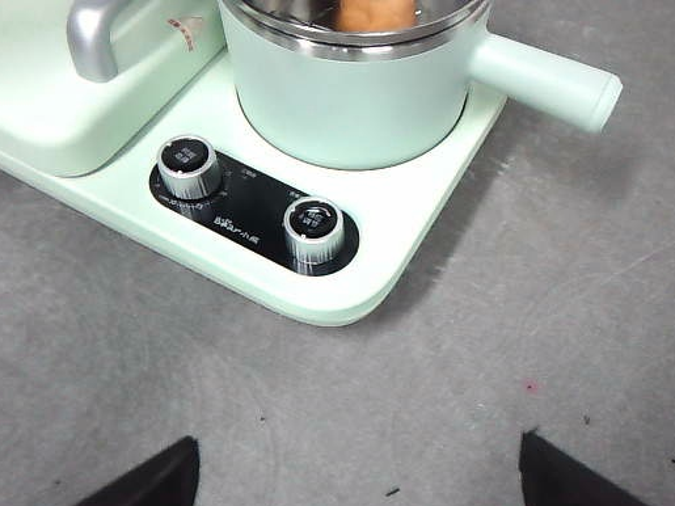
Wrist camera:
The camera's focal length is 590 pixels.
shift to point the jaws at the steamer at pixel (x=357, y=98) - left 0.1 cm / up 6.4 cm
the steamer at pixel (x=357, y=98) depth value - 31.5 cm
